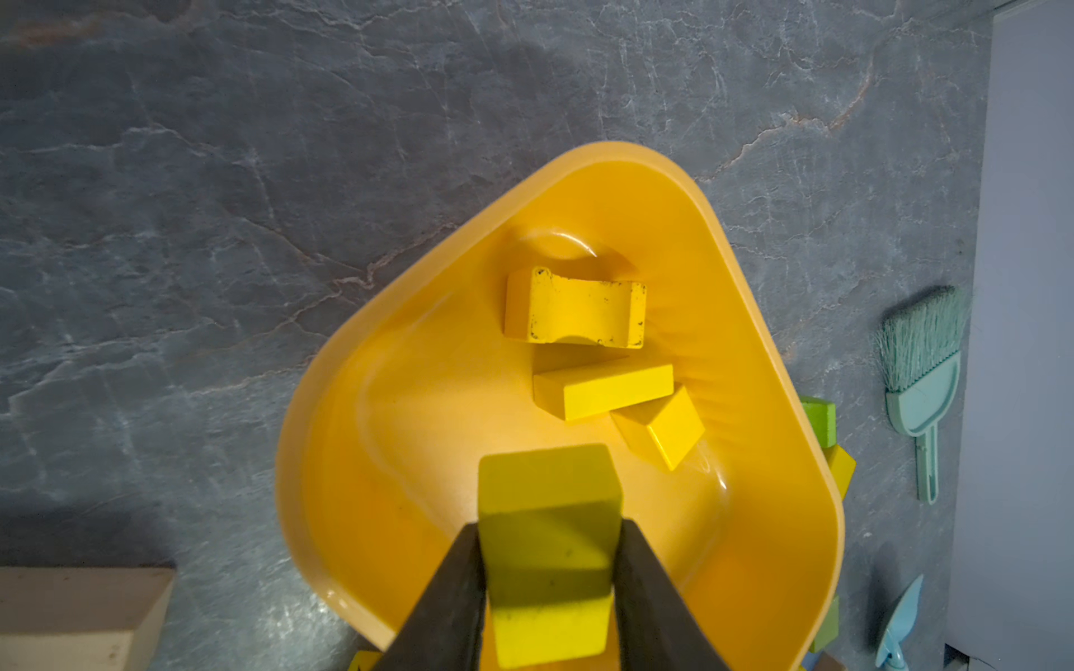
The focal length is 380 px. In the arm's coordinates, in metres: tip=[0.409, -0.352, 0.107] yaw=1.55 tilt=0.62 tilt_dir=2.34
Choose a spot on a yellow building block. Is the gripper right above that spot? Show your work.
Yellow building block: pixel (546, 505)
Spot straight below the gripper: (542, 543)
Offset right in the image: about -0.008 m
Offset up in the image: about 0.018 m
Image right, in the arm's axes = (cos(yaw), sin(yaw)) = (cos(1.55), sin(1.55)) = (0.021, 1.000)
Image up, in the arm's axes = (-sin(yaw), cos(yaw)) = (-1.000, 0.021)
Move = offset right * image right + offset up * image up = -0.008 * (0.021, 1.000) + 0.018 * (-1.000, 0.021) = (-0.018, -0.008) m
Goal = tip + move = (0.409, -0.352) + (-0.018, -0.008) = (0.391, -0.360) m
Length of the move = sqrt((-0.018)^2 + (-0.008)^2) = 0.01970 m
Lined up (within 0.02 m)? 0.01970 < 0.02, so yes
